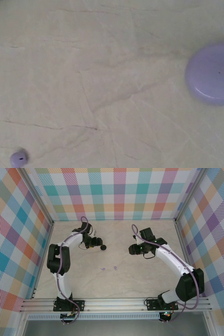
> Which one is closer to the lens, the spot at (13, 32) or the closed lilac charging case at pixel (219, 73), in this image?
the closed lilac charging case at pixel (219, 73)
> Tell me how far it is between the closed lilac charging case at pixel (219, 73) and the spot at (5, 27).
approx. 22.0 cm
> Checking: how far is the spot at (43, 94) from the spot at (48, 78)?
approx. 1.8 cm
> Which of the spot at (5, 27) and the spot at (162, 19) is the camera farther from?
the spot at (5, 27)
> How far off is the spot at (91, 127) from whoever took this picture?
approx. 25.7 cm
> how far the spot at (91, 127) from the spot at (13, 32)
approx. 13.6 cm
